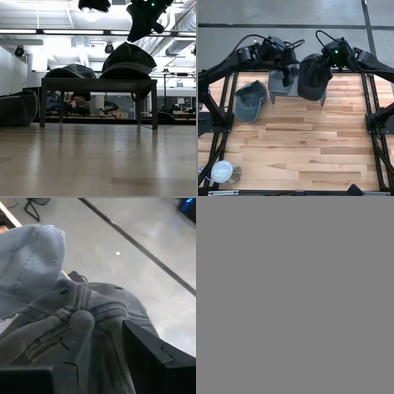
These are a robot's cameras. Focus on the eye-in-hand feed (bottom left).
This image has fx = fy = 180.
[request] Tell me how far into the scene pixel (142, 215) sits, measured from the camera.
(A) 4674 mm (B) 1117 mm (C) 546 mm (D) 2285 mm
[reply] (D) 2285 mm
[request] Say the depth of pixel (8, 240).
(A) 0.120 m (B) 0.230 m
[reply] (B) 0.230 m
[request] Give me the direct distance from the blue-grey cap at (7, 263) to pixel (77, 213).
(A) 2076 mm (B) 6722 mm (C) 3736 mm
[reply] (A) 2076 mm
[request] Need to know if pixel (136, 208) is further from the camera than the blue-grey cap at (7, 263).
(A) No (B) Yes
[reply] (B) Yes
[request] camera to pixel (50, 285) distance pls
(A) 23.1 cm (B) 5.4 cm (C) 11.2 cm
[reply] (A) 23.1 cm
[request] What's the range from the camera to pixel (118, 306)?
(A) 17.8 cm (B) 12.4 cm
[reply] (B) 12.4 cm
